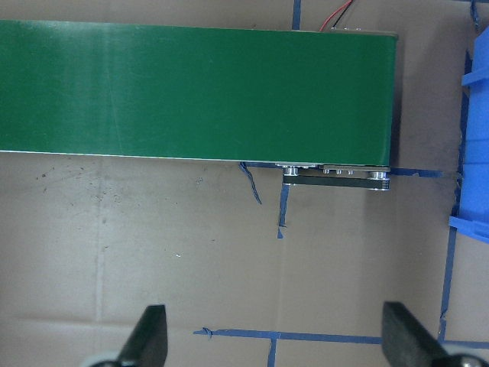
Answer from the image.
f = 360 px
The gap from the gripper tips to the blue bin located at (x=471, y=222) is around 39.1 centimetres.
